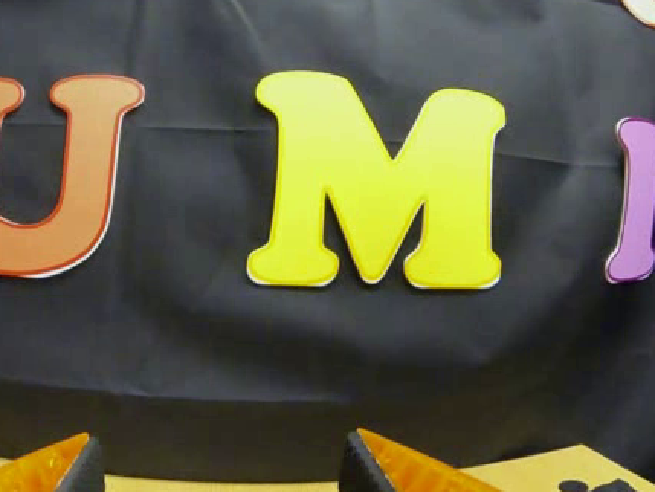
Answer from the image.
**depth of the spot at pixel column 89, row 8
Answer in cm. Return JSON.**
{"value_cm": 52.7}

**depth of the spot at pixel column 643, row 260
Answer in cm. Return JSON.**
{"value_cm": 68.5}

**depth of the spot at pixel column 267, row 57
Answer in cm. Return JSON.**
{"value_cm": 57.4}

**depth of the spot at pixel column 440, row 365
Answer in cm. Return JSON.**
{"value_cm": 64.7}

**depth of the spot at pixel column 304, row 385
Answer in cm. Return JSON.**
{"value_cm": 60.0}

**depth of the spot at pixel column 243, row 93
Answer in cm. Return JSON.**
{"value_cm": 56.8}

